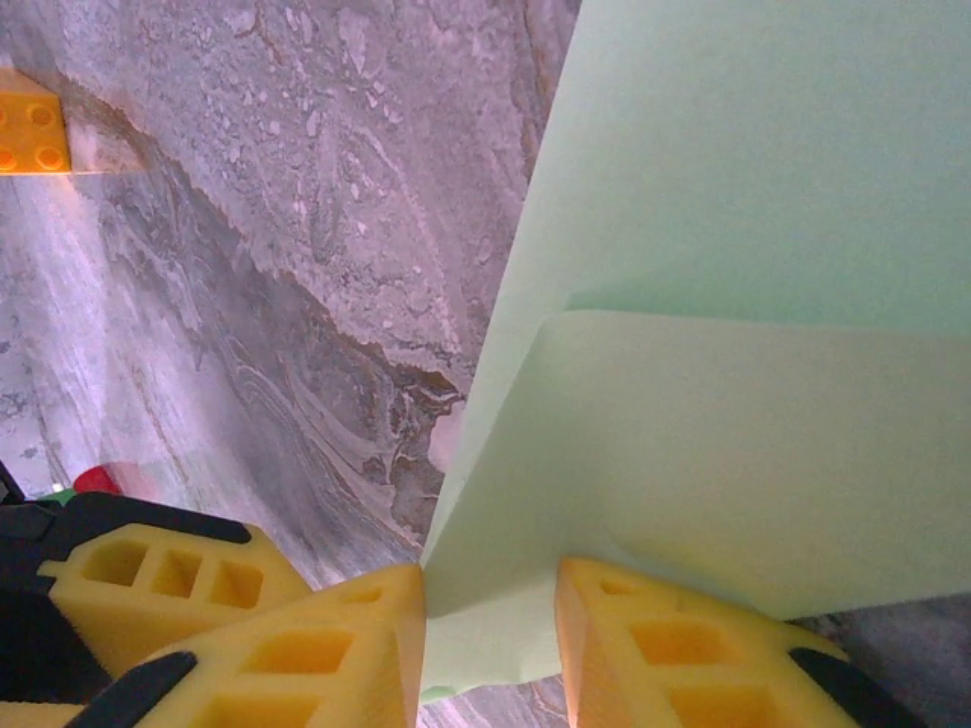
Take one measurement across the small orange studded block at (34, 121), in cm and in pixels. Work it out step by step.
Real size ≈ 3.8 cm
Edge pixels: (34, 82), (34, 173)
Size in the image = 173 − 82 = 91 px
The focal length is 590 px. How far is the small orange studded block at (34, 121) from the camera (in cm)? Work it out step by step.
Distance = focal length × real size / size in the image = 590 × 3.8 / 91 = 24.6 cm
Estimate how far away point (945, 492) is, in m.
0.055
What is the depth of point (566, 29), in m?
0.073
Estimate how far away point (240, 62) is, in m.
0.132
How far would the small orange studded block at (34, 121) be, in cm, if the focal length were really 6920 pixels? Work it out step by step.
Distance = focal length × real size / size in the image = 6920 × 3.8 / 91 = 289.0 cm
